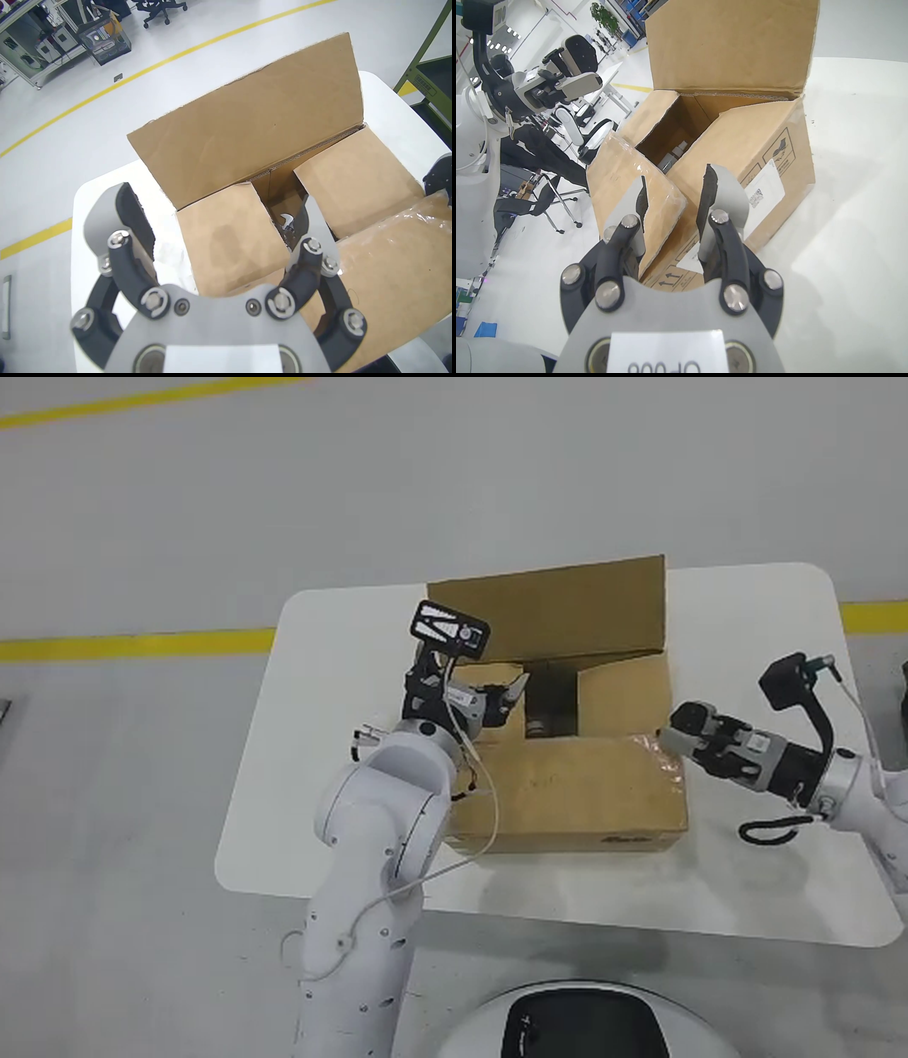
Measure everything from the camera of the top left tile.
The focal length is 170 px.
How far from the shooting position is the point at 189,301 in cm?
6.0

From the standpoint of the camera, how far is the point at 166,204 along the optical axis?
446mm

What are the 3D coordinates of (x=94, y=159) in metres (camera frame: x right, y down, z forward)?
(-1.116, -0.252, 1.455)

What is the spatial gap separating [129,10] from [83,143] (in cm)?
266.1

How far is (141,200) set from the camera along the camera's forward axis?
18.44 inches

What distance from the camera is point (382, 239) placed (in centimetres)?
18.3

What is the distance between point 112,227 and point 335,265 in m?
0.110

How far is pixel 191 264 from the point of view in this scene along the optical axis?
0.214m

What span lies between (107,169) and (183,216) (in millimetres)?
1454

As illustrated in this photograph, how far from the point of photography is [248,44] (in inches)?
63.42

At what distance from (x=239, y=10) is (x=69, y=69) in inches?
97.49

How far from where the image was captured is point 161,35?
6.642 feet

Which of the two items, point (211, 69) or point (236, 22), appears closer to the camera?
point (211, 69)

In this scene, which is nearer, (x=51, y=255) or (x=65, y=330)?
(x=65, y=330)

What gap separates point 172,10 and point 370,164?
10.995ft

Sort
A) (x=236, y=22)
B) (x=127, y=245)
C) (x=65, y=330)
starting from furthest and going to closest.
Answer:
(x=236, y=22) → (x=65, y=330) → (x=127, y=245)

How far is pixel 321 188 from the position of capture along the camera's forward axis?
24.0cm

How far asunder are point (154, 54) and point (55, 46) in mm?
1494

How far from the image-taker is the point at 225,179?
248 millimetres

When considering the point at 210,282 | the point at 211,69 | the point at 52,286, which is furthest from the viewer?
the point at 211,69

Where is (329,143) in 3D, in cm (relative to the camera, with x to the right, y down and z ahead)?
(15.8, -6.6, 24.1)

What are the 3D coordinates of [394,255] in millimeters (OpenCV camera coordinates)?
(195, 75, 174)
